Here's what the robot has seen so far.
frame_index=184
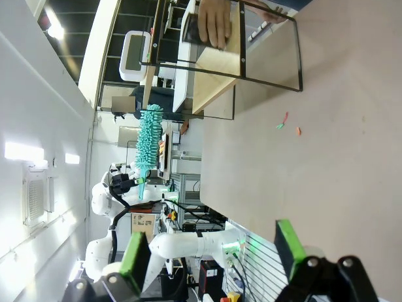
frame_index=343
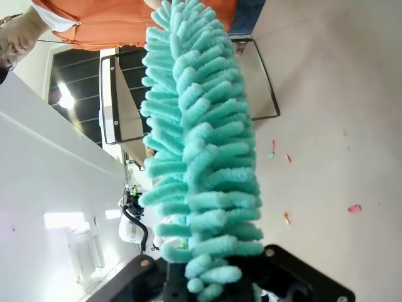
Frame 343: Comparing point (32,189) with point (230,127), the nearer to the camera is point (230,127).
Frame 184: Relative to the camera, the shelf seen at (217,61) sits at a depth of 0.59m.
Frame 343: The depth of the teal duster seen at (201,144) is 0.10m.
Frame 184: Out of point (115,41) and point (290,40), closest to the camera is point (290,40).
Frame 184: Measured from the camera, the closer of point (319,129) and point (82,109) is point (319,129).
